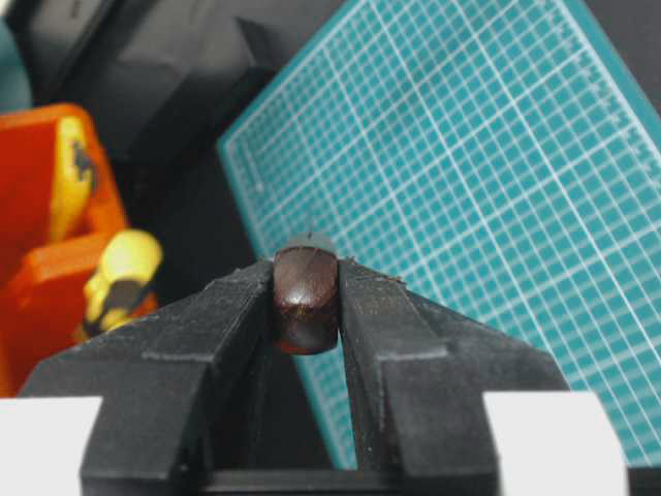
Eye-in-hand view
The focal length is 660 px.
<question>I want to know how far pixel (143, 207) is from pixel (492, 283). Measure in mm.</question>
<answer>Around 377 millimetres</answer>
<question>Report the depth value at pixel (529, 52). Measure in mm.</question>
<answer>Around 379 millimetres</answer>
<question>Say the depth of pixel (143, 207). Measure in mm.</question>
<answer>Around 643 millimetres</answer>
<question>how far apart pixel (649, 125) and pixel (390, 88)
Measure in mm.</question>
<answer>Around 173 millimetres</answer>
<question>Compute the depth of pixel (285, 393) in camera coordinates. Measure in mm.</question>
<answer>Around 512 millimetres</answer>
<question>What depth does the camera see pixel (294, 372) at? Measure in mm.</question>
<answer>Around 506 millimetres</answer>
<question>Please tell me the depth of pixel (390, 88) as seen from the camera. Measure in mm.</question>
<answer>Around 449 millimetres</answer>
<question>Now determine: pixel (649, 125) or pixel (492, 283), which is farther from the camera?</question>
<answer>Pixel (492, 283)</answer>
